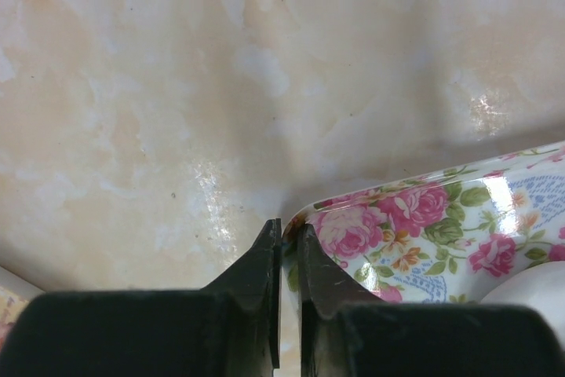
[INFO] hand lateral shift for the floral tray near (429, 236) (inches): 2.4 to the right
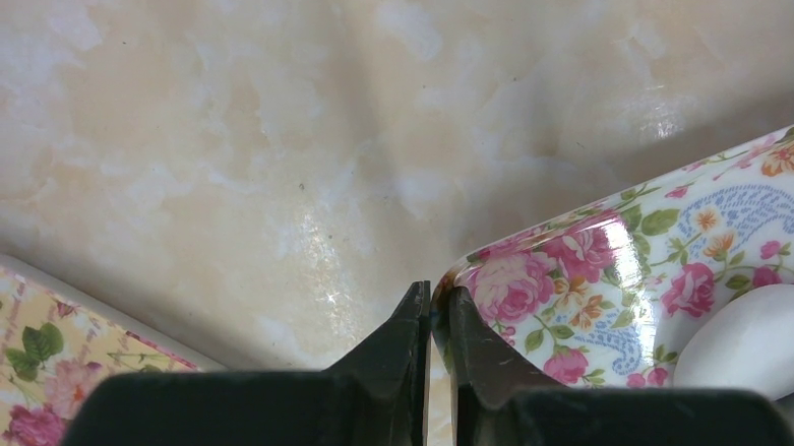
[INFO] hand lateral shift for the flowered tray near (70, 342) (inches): 6.7 to the left
